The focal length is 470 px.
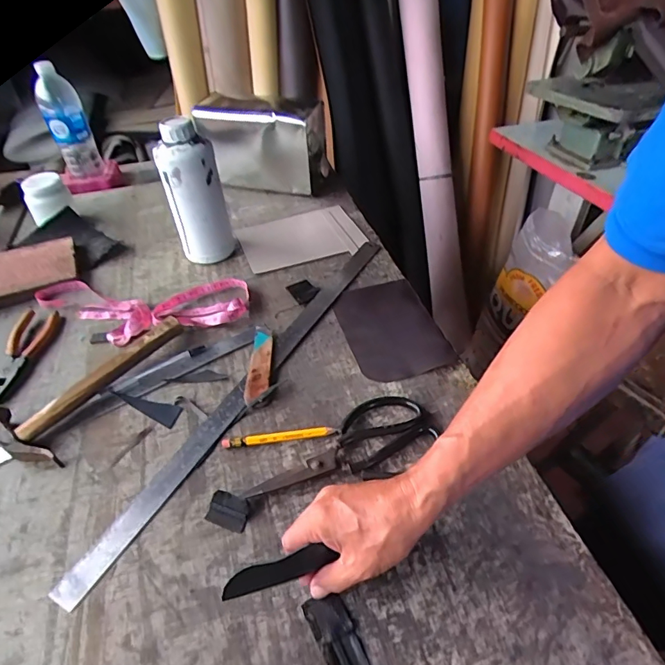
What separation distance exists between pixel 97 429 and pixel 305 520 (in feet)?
1.013

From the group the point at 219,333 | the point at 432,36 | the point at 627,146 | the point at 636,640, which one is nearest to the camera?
the point at 636,640

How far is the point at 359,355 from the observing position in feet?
1.970

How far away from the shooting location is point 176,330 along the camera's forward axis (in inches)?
24.84

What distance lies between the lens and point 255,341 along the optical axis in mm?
634

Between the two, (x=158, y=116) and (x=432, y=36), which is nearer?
(x=432, y=36)

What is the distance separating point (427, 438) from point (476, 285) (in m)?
1.610

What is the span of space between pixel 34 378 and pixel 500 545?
0.598m

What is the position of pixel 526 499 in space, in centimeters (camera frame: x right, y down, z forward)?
(18.6, 16.1, 44.8)

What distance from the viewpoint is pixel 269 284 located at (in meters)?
0.746

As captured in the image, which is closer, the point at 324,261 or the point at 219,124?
the point at 324,261

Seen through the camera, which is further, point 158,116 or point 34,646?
point 158,116

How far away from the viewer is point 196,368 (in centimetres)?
60.8

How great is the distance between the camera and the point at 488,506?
17.52 inches

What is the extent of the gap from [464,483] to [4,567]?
0.425 meters

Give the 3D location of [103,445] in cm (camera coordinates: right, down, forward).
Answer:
(-26.1, 12.8, 53.2)

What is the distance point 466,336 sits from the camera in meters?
1.993

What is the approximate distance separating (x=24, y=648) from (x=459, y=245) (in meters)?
1.764

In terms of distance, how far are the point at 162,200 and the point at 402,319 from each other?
24.48 inches

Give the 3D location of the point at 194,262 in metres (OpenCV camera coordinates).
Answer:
(-0.236, -0.120, 0.795)

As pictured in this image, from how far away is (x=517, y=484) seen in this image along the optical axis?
0.460m

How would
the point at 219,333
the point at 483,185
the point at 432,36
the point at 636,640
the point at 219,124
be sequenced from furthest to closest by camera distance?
1. the point at 483,185
2. the point at 432,36
3. the point at 219,124
4. the point at 219,333
5. the point at 636,640

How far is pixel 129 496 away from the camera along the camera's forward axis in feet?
1.577
